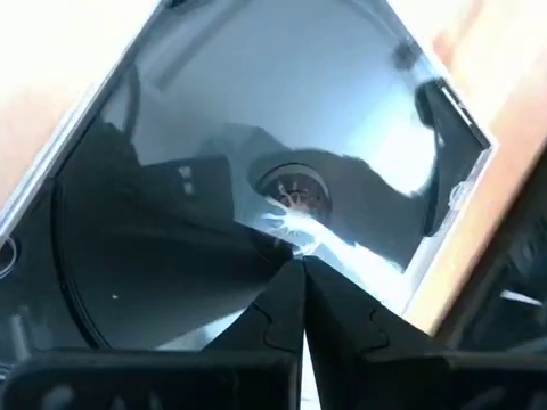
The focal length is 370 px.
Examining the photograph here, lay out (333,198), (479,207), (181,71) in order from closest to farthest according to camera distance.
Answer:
(181,71) < (333,198) < (479,207)

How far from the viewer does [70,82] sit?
78 mm

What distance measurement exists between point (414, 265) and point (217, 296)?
82 mm

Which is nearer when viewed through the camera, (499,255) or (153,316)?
(153,316)

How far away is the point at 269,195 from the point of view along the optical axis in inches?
4.23

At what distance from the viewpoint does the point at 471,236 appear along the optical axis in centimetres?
16.4

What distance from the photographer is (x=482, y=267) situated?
0.566 feet

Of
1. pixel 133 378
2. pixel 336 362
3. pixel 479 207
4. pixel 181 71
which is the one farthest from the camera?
pixel 479 207

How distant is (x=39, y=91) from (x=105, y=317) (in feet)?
0.180

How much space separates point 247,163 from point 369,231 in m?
0.053

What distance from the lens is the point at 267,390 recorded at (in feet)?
0.116

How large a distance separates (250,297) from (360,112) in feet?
0.220

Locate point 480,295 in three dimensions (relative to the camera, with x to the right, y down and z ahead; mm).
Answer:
(95, 42, 173)

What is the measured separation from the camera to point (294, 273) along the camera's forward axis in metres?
0.092

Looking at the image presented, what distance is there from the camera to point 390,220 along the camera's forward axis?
5.26 inches

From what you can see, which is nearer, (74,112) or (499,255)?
(74,112)

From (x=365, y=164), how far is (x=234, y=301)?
6.1 centimetres

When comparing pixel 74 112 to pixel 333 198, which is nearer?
pixel 74 112

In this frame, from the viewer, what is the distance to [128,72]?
0.273 feet

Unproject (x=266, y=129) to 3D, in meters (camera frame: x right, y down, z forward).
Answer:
(-0.002, -0.021, 0.103)

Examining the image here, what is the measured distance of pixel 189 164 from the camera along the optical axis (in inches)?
3.71

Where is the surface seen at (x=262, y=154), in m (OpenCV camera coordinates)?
(-0.003, -0.014, 0.104)

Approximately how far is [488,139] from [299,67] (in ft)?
0.319
